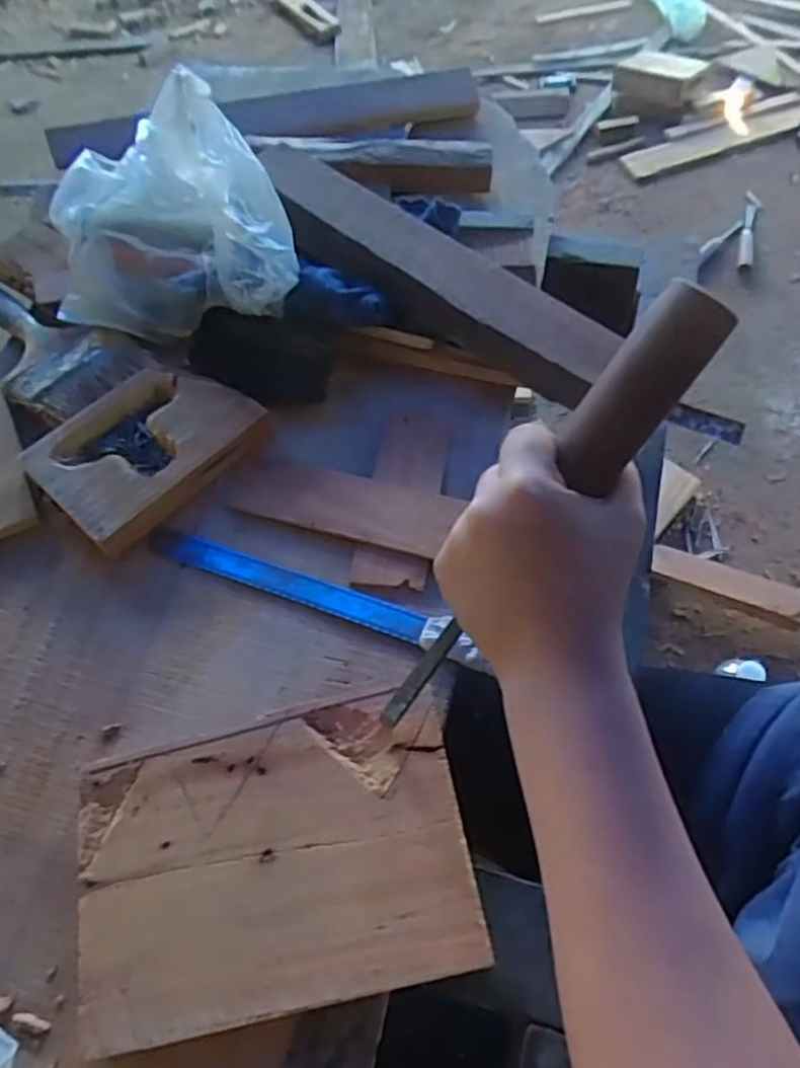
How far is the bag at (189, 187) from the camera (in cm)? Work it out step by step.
Edges: (177, 66), (177, 339)
Physical span ≈ 20.2 cm
Apparent span = 339 - 66 = 273 px
Focal length ≈ 690 px
Depth = focal length · physical span / apparent span = 690 · 20.2 / 273 = 51.1 cm
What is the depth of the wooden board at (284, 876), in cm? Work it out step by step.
Edges: (78, 907), (482, 909)
Physical span ≈ 20.3 cm
Apparent span = √((482 - 78)² + (909 - 907)²) = 404 px
Depth = focal length · physical span / apparent span = 690 · 20.3 / 404 = 34.7 cm
